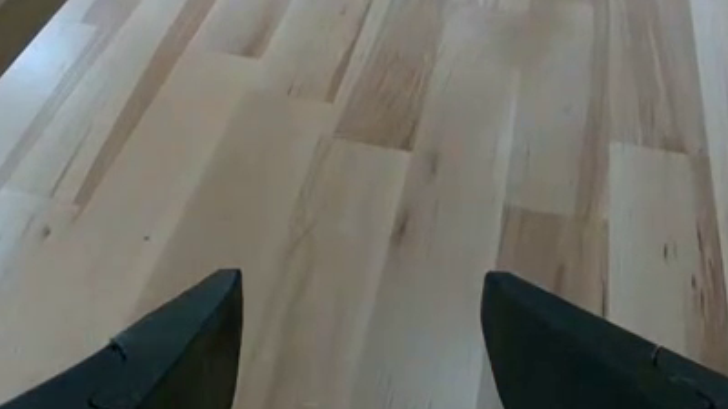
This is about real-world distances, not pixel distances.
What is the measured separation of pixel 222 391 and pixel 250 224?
163mm

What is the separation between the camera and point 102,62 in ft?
1.003

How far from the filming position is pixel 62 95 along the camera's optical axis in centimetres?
29.0

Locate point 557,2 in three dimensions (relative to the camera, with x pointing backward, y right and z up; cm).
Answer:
(-34.2, 11.0, 11.5)

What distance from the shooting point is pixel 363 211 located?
253 mm

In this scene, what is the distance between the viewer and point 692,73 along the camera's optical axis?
1.015 feet

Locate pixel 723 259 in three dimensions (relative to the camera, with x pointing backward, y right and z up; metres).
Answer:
(-0.244, 0.142, -0.022)

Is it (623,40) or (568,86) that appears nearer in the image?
(568,86)

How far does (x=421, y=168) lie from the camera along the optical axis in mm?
268

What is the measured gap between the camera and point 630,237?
24.9 cm

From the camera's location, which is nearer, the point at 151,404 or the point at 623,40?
the point at 151,404

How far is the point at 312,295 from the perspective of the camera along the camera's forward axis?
0.750 ft

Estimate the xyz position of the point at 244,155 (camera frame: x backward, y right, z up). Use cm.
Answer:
(-27.0, -5.6, 2.3)

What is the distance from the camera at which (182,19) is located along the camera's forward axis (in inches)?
12.92

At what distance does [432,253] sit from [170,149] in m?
0.130

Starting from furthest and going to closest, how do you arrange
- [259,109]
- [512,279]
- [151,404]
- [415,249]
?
1. [259,109]
2. [415,249]
3. [512,279]
4. [151,404]

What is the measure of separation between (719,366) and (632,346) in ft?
0.559

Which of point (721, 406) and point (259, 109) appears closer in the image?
point (721, 406)

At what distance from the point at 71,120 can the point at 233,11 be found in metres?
0.112

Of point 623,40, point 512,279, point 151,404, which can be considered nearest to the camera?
point 151,404

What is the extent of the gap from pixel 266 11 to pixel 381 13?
0.065 meters

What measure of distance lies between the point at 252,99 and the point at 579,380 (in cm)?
24.1

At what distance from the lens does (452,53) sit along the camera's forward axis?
315 millimetres
